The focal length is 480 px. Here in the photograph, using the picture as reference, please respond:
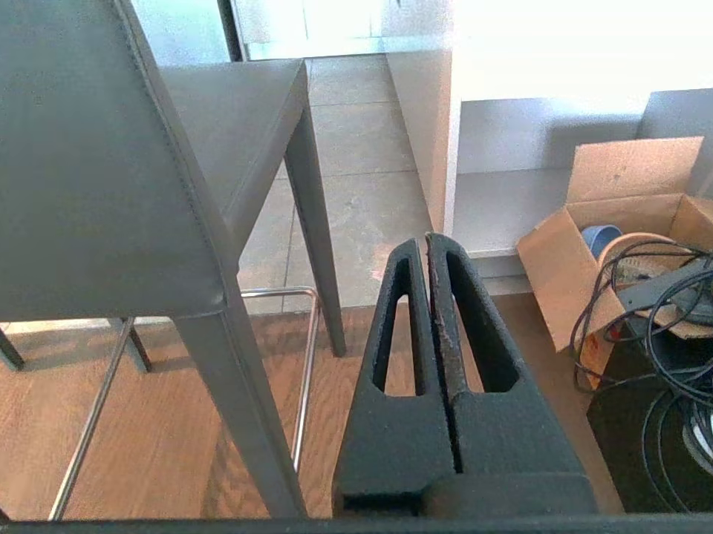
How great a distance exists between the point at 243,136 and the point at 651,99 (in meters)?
1.06

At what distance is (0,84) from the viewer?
0.21 meters

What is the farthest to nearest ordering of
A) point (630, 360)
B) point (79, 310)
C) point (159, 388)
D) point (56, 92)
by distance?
point (159, 388)
point (630, 360)
point (79, 310)
point (56, 92)

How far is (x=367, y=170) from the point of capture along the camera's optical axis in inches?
60.15

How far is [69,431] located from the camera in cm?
89.1

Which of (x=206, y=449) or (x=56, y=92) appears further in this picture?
(x=206, y=449)

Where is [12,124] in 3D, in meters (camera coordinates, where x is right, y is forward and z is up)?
(-0.154, 0.225, 0.064)

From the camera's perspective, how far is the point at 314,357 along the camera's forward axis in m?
0.97

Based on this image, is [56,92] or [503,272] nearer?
[56,92]

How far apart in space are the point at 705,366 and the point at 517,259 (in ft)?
1.78

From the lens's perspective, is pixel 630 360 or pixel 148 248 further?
pixel 630 360

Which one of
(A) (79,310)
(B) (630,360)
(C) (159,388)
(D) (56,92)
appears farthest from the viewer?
(C) (159,388)

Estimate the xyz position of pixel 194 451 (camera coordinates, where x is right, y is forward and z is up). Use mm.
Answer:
(-278, 842, -320)

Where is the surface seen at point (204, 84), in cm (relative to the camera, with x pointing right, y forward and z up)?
(-17.1, 55.5, 20.8)

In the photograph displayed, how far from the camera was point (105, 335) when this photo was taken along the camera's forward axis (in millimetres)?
1063

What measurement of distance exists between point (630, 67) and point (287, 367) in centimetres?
80.8

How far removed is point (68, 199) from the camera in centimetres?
25.5

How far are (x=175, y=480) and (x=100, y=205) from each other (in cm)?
69.1

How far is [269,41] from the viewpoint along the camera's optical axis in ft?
7.76

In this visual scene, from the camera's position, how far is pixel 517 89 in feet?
2.46

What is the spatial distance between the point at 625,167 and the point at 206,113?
2.375 feet

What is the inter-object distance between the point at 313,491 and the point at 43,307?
0.59 meters

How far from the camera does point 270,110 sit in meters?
0.48
